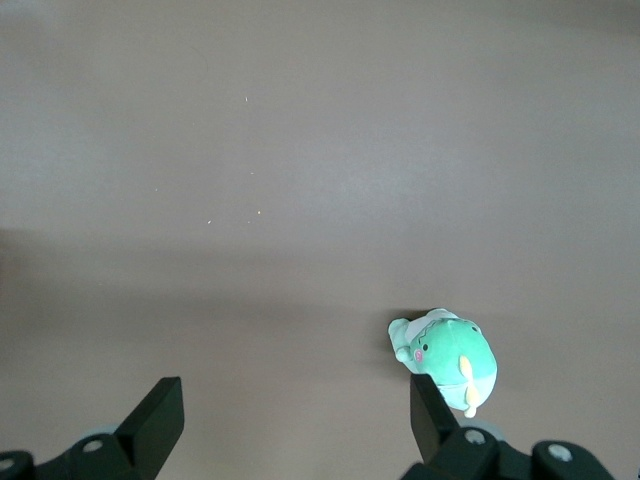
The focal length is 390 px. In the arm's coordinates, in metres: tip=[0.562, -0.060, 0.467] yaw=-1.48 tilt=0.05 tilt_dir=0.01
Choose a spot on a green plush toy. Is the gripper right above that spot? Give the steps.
Green plush toy: at (443, 345)
Going straight down, the gripper lands at: (311, 258)
Gap right in the picture ≈ 0.163 m
Gap up in the picture ≈ -0.090 m
Picture right, in the arm's axes = (cos(yaw), sin(yaw)) = (cos(-1.48), sin(-1.48)) = (0.091, -0.996)
Picture up, in the arm's axes = (-sin(yaw), cos(yaw)) = (0.996, 0.091)
Move = gap right · picture right + gap up · picture up = 0.163 · (0.091, -0.996) + (-0.090) · (0.996, 0.091) = (-0.075, -0.171) m
New position = tip + move = (0.562, -0.060) + (-0.075, -0.171) = (0.487, -0.231) m
Length of the move = √((-0.075)² + (-0.171)²) = 0.187 m
Lined up (within 0.02 m)? 0.187 ≥ 0.02, so no
